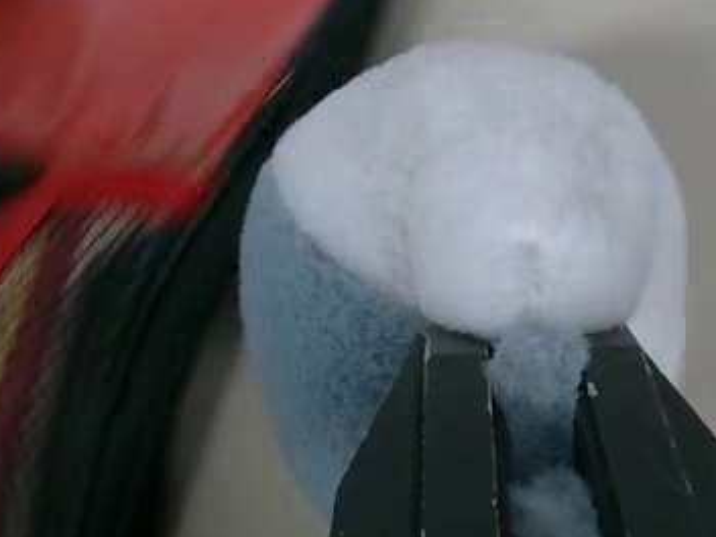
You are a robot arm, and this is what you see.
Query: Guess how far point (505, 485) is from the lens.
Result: 6.7 centimetres
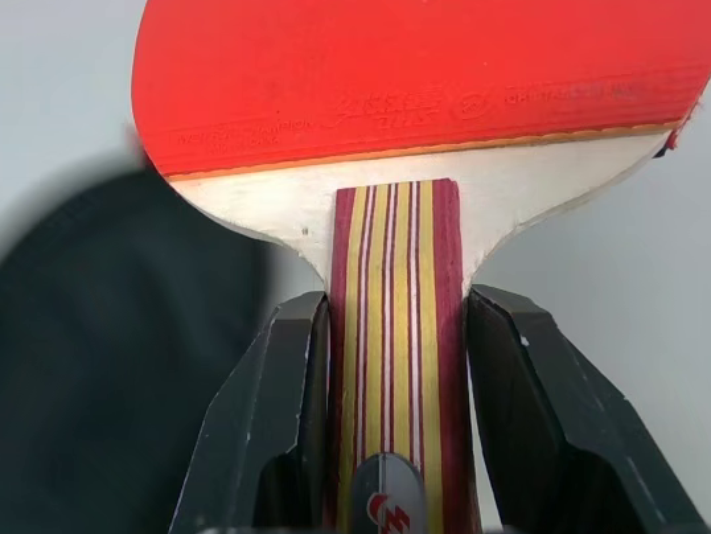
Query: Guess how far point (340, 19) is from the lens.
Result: 11.7 centimetres
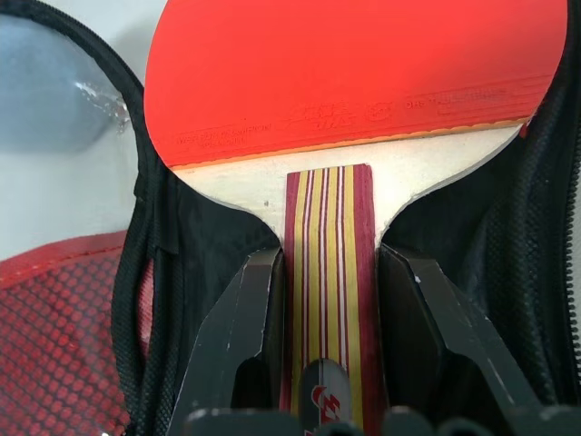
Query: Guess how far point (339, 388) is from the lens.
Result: 7.7 centimetres
